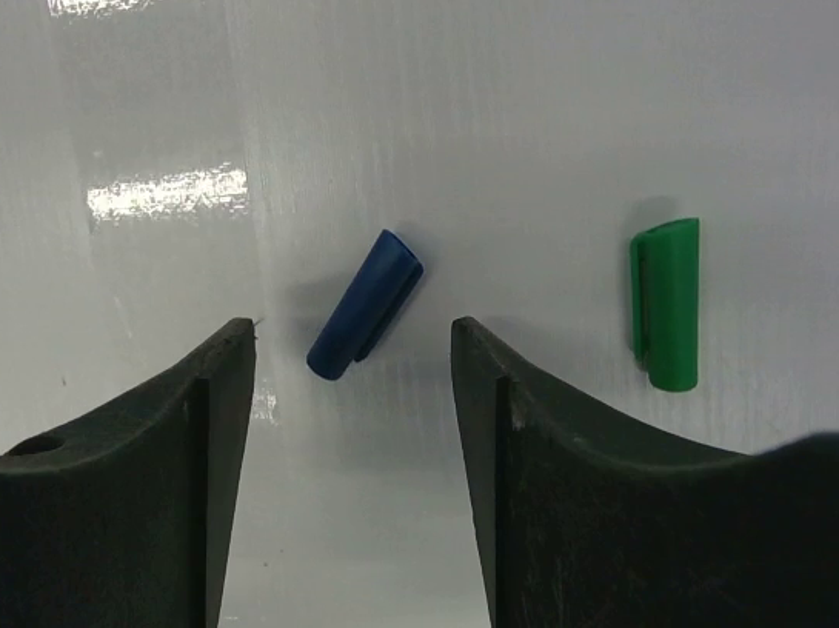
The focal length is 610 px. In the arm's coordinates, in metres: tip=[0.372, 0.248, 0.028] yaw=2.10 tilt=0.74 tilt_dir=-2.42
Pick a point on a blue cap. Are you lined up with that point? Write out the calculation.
Blue cap: at (388, 274)
Where the gripper would land if it went straight down: (355, 326)
Gap right in the picture ≈ 0.009 m
Gap up in the picture ≈ 0.013 m
Picture right, in the arm's axes = (cos(yaw), sin(yaw)) = (cos(2.10), sin(2.10)) = (-0.505, 0.863)
Picture up, in the arm's axes = (-sin(yaw), cos(yaw)) = (-0.863, -0.505)
Move = gap right × picture right + gap up × picture up = 0.009 × (-0.505, 0.863) + 0.013 × (-0.863, -0.505) = (-0.016, 0.001) m
Goal = tip + move = (0.372, 0.248) + (-0.016, 0.001) = (0.356, 0.249) m
Distance to move = √((-0.016)² + 0.001²) = 0.016 m
Lined up (within 0.02 m)? 0.016 < 0.02, so yes
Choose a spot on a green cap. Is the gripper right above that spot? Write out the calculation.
Green cap: at (665, 250)
Where the gripper would land if it went straight down: (355, 326)
Gap right in the picture ≈ 0.074 m
Gap up in the picture ≈ 0.021 m
Picture right, in the arm's axes = (cos(yaw), sin(yaw)) = (cos(2.10), sin(2.10)) = (-0.505, 0.863)
Picture up, in the arm's axes = (-sin(yaw), cos(yaw)) = (-0.863, -0.505)
Move = gap right × picture right + gap up × picture up = 0.074 × (-0.505, 0.863) + 0.021 × (-0.863, -0.505) = (-0.055, 0.053) m
Goal = tip + move = (0.372, 0.248) + (-0.055, 0.053) = (0.317, 0.301) m
Distance to move = √((-0.055)² + 0.053²) = 0.076 m
Lined up (within 0.02 m)? 0.076 ≥ 0.02, so no
